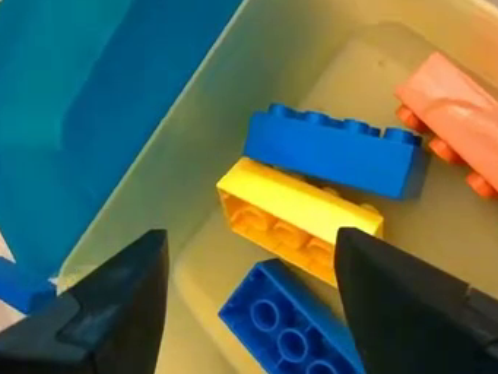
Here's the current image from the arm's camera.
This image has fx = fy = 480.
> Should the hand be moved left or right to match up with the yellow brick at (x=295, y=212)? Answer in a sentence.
To center on the yellow brick at (x=295, y=212), the arm must translate right.
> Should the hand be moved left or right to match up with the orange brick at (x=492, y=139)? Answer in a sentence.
To center on the orange brick at (x=492, y=139), the arm must translate right.
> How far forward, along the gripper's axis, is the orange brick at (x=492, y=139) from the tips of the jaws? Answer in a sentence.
Moving straight along its axis, the tool tip reaches the level of the orange brick at (x=492, y=139) after 4.2 cm.
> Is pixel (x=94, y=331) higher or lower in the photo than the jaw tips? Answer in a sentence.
Pixel (x=94, y=331) is lower in the photo.
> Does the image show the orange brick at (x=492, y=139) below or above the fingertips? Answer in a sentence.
The orange brick at (x=492, y=139) appears above the fingertips in the image.
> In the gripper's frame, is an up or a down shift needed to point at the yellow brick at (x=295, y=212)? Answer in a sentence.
In the gripper's frame, the vertical direction toward the yellow brick at (x=295, y=212) is down.
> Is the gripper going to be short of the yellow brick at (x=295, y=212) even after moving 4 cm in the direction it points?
Yes.
